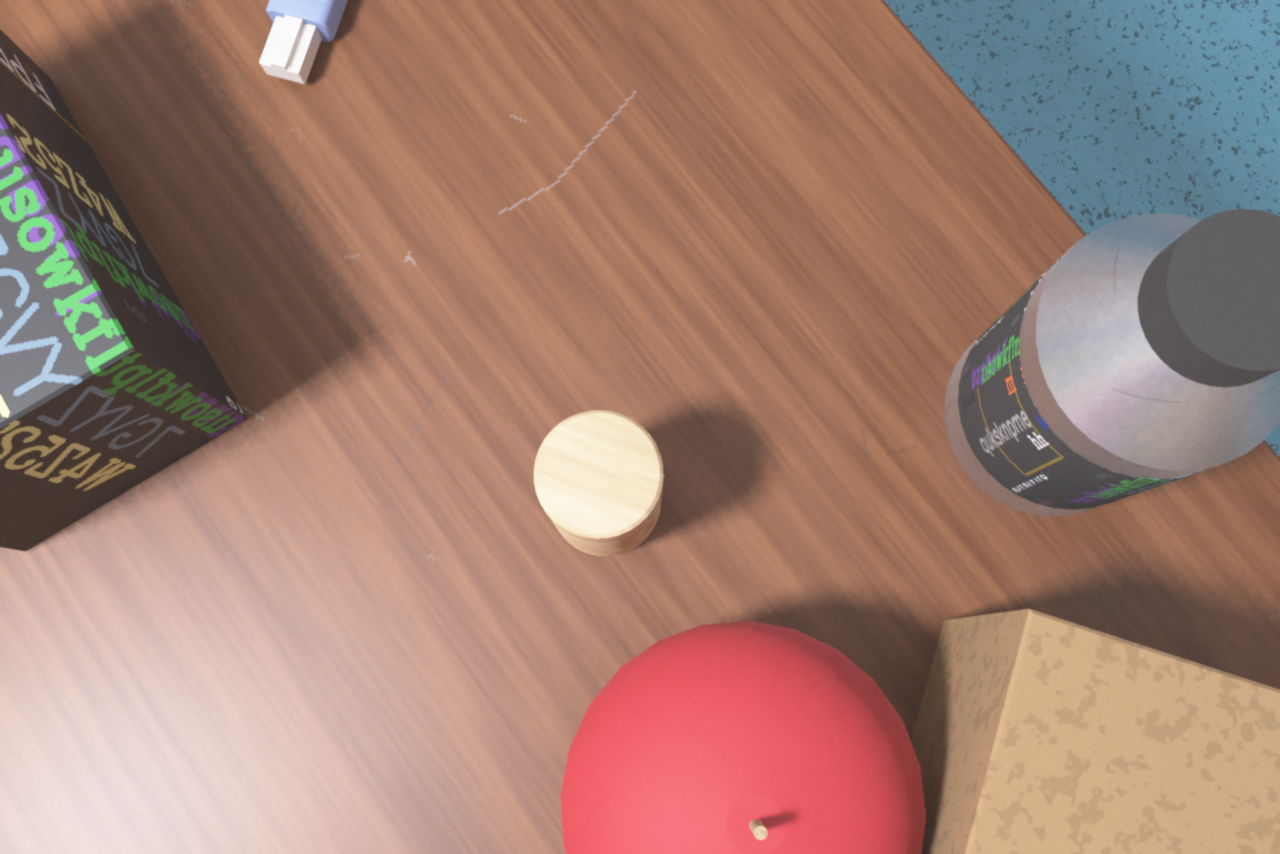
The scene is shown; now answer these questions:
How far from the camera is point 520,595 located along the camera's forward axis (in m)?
0.315

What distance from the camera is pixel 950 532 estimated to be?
0.317 meters

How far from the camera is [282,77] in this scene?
13.36 inches

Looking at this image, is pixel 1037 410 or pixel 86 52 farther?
pixel 86 52

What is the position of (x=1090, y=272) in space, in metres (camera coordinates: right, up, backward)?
(0.090, 0.031, -0.241)

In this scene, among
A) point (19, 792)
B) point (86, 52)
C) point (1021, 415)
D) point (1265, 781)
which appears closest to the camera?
point (1265, 781)

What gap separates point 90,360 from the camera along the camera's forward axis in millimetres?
251

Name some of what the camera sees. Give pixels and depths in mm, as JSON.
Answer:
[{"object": "cylinder", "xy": [600, 481], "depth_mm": 271}, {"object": "plug", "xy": [298, 35], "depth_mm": 335}]

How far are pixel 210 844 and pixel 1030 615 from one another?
0.683ft

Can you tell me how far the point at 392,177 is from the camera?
1.106ft

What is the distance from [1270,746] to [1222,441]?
61 mm

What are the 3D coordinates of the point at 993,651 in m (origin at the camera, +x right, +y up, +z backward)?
(0.076, -0.048, -0.258)

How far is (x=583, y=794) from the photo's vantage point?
0.250 m

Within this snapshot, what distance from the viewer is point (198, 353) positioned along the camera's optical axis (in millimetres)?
312

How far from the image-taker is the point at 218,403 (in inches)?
11.91

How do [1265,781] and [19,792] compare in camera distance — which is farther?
[19,792]

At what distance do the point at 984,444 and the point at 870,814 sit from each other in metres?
0.100

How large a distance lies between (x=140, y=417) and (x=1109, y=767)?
0.226m
